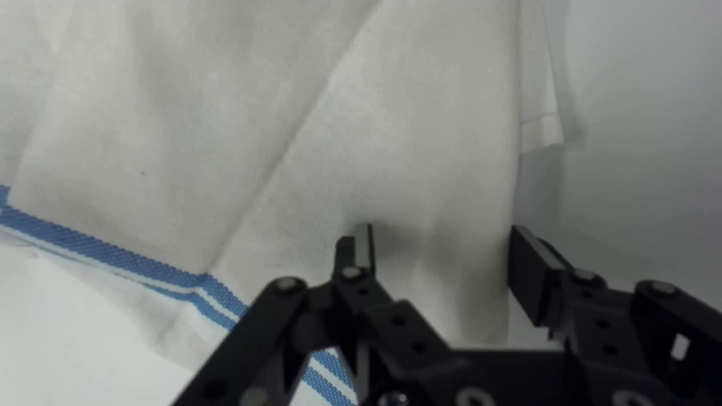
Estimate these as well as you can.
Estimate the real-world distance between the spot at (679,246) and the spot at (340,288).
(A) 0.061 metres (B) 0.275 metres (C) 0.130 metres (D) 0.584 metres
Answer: C
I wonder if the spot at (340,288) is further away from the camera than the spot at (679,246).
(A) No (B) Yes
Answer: A
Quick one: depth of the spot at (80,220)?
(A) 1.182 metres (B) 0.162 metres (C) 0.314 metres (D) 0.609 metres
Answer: B
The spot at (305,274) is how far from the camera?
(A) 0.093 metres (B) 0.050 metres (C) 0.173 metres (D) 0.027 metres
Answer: C
